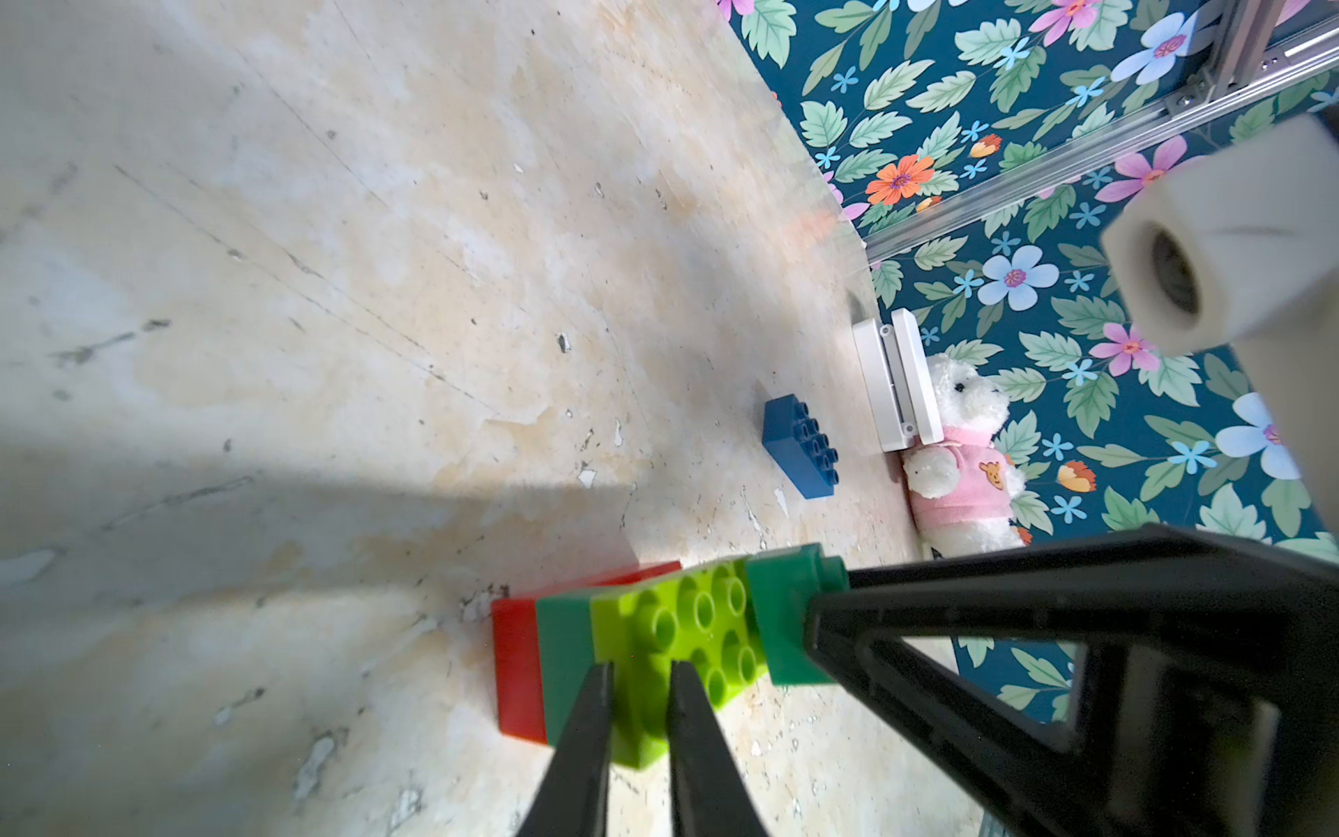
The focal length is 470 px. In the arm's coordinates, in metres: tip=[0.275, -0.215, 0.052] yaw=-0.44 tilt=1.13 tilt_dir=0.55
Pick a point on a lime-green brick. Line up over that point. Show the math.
Lime-green brick: at (682, 630)
Where the gripper would land: (645, 685)
Gap right in the image ≈ 0.001 m
Gap up in the image ≈ 0.009 m
Image right, in the arm's axes = (cos(yaw), sin(yaw)) = (cos(-0.44), sin(-0.44)) = (0.905, -0.426)
Image up, in the arm's axes = (-sin(yaw), cos(yaw)) = (0.426, 0.905)
Move = gap right × image right + gap up × image up = 0.001 × (0.905, -0.426) + 0.009 × (0.426, 0.905) = (0.005, 0.008) m
Target = tip + move = (0.275, -0.215) + (0.005, 0.008) = (0.280, -0.207) m
Length of the move = √(0.005² + 0.008²) = 0.009 m
Lined up before the move (within 0.02 m)? 0.009 < 0.02, so yes
